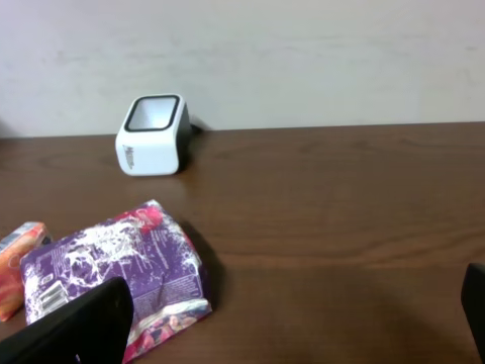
Reading the photo row by row from the top, which of the white barcode scanner or the purple packet @ (135,248) would you reach first?
the white barcode scanner
A stop to keep the white barcode scanner from being shoved away by the gripper should go on which side of the white barcode scanner, left or right, in the camera's view?
left
Should a hand pushing the purple packet @ (135,248) toward the gripper rest on its left side, camera's view?
yes
